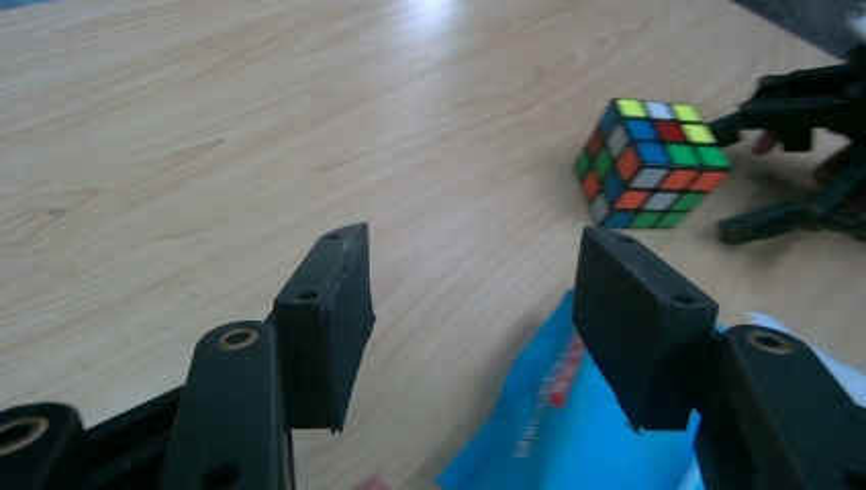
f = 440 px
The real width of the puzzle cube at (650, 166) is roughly 9 centimetres.
